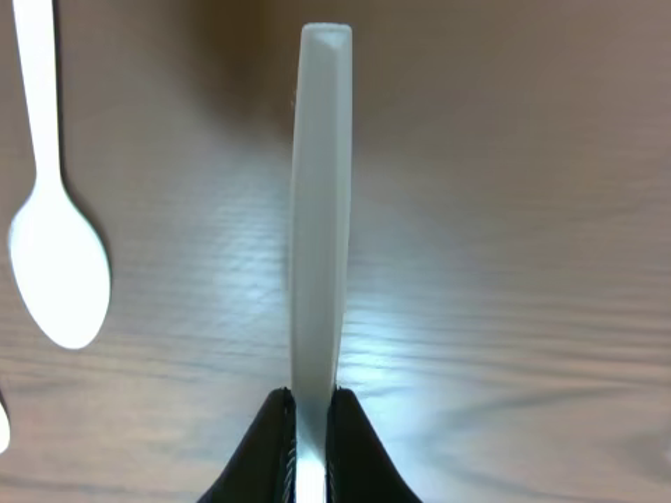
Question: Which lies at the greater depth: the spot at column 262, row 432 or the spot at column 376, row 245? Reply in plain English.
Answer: The spot at column 376, row 245 is further.

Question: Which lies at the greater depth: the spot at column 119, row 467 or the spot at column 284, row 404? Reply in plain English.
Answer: The spot at column 119, row 467 is further.

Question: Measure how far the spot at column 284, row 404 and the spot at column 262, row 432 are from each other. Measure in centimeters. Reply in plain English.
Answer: ~1.2 centimetres

